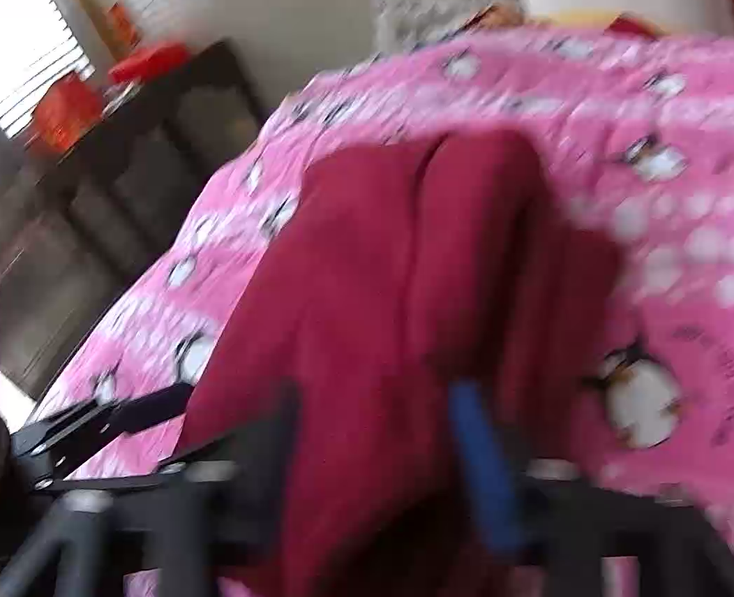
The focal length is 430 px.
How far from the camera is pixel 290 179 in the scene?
0.371 m

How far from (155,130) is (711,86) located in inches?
101.02

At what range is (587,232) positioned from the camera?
0.619ft

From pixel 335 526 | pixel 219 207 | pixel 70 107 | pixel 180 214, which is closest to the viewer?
pixel 335 526

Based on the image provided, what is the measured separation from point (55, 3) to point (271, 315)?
8.693 ft

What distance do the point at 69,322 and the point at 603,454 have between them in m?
2.552

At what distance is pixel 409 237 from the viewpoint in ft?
0.616

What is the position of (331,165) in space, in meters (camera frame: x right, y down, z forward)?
(-0.024, -0.088, 0.276)

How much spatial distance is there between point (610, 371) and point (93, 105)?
1.963m

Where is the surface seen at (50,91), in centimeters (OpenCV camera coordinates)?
(-134.0, -84.8, 129.4)

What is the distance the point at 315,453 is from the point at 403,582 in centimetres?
5.5

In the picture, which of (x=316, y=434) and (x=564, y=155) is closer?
(x=316, y=434)

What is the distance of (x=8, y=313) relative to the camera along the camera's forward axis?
171.1 centimetres

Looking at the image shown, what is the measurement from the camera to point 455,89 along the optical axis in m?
0.342

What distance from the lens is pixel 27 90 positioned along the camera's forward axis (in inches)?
60.96

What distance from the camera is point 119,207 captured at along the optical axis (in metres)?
1.342

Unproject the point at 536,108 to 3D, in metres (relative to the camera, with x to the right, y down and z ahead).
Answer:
(0.125, -0.139, 0.278)

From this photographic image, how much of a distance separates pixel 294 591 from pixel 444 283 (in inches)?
4.59

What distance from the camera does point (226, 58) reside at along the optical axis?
1587 millimetres

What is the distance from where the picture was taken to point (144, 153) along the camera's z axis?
7.018ft

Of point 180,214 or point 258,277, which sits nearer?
point 258,277

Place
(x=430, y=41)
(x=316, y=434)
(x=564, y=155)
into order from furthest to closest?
1. (x=430, y=41)
2. (x=564, y=155)
3. (x=316, y=434)

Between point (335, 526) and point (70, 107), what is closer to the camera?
point (335, 526)
